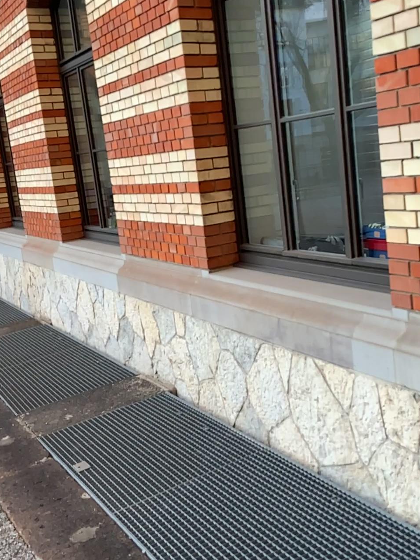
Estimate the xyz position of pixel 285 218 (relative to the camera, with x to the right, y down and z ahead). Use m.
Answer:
(0.50, -0.40, 4.59)

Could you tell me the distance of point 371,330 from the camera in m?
3.07

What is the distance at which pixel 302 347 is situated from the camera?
11.5 ft

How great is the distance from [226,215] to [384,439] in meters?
1.90

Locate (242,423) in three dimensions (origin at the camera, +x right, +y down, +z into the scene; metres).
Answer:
(0.20, 0.85, 4.16)

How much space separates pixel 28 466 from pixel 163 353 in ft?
4.21

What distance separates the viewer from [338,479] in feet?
11.1

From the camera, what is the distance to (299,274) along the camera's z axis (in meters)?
3.93

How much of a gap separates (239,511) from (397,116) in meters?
1.88

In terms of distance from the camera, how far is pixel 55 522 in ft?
11.2

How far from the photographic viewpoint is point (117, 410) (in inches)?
188

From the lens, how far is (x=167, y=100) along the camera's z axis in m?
4.59

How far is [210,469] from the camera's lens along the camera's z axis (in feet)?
12.1

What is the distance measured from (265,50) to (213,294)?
1.60 metres

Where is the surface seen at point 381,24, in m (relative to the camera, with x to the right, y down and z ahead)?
(0.68, -1.01, 2.71)

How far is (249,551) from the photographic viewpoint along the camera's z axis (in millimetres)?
2905
